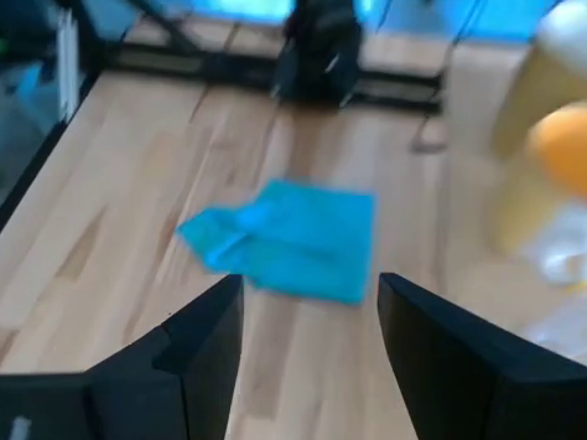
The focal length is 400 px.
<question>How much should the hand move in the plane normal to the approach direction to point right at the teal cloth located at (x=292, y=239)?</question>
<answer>Shift 0.6 centimetres to the right and 13.5 centimetres down.</answer>
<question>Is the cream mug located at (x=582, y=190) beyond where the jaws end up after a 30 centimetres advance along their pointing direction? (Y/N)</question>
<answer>N.</answer>
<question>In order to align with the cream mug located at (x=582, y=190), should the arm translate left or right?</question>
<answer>Easy: right.</answer>
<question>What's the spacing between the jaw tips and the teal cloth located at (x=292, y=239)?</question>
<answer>37.3 centimetres from the fingertips.</answer>
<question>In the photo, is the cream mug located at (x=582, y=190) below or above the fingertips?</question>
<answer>In the photo, the cream mug located at (x=582, y=190) is above the fingertips.</answer>
